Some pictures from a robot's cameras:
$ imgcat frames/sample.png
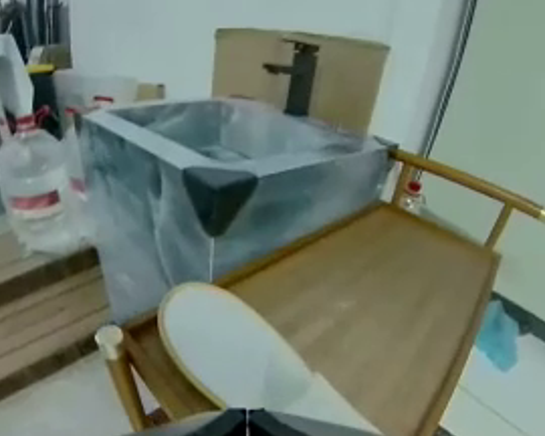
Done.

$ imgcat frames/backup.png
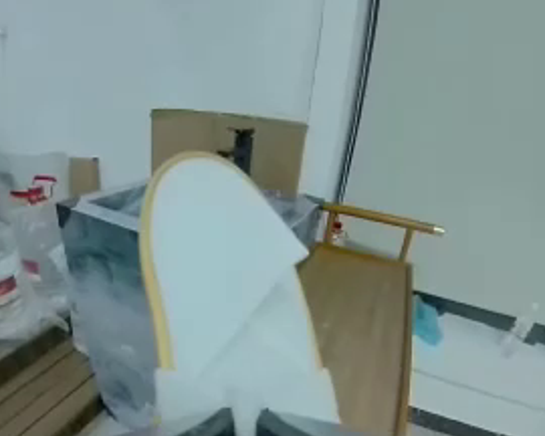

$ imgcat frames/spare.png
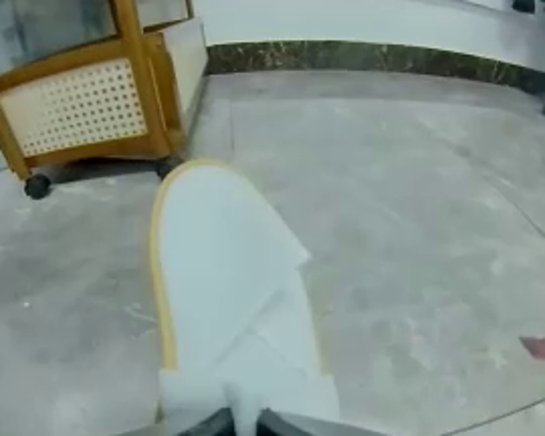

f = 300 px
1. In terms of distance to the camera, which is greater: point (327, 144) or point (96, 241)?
point (327, 144)
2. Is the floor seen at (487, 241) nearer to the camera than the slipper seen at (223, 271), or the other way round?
the slipper
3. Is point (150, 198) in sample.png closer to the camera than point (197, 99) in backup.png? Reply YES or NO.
YES
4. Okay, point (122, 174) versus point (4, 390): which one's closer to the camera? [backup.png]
point (4, 390)
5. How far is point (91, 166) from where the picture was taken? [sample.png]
594 millimetres
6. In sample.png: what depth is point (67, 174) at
1050 millimetres
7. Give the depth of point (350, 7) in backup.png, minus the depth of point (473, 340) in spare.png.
558 millimetres
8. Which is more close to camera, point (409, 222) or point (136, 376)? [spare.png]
point (136, 376)
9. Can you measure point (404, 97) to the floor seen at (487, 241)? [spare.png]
607 millimetres
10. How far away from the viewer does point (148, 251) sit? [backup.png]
138 millimetres
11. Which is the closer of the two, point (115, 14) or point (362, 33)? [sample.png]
point (362, 33)
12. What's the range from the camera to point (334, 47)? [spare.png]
1020 millimetres
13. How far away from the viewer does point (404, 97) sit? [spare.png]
812 millimetres
